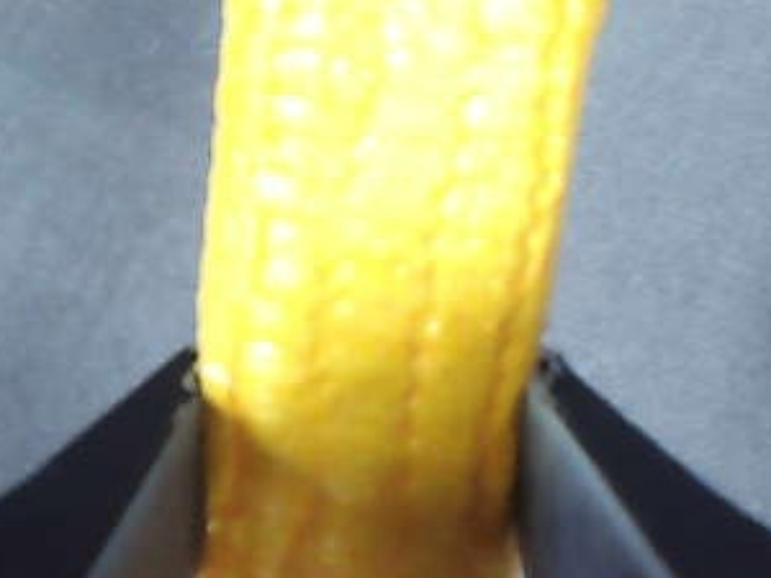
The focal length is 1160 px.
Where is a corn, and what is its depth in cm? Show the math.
Pixel: (407, 78)
Edges: (214, 129), (572, 160)
Size in pixels = √((572 - 214)² + (160 - 129)²) = 359 px
Physical size ≈ 3.5 cm
Distance = focal length · physical size / size in pixels = 1160 · 3.5 / 359 = 11.3 cm
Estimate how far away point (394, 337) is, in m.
0.11
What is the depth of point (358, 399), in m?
0.11
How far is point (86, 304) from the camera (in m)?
0.39
